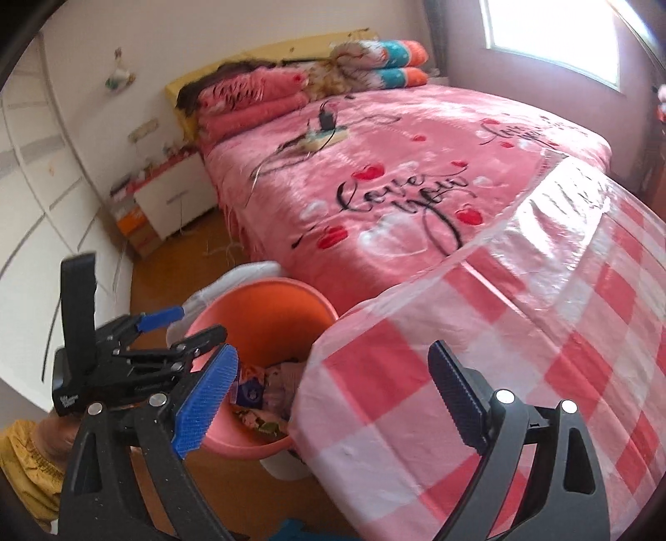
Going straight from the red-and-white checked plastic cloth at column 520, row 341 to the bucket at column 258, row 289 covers 297 mm.
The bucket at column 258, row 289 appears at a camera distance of 327 mm.
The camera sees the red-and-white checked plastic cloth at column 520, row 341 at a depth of 142 mm.
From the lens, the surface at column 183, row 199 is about 1402 mm away.
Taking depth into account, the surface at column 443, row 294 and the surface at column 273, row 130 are 1243 mm apart.
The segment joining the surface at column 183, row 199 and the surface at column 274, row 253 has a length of 1320 mm.
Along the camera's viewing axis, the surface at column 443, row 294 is 182 mm out.
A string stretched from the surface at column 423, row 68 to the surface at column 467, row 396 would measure 3006 mm.
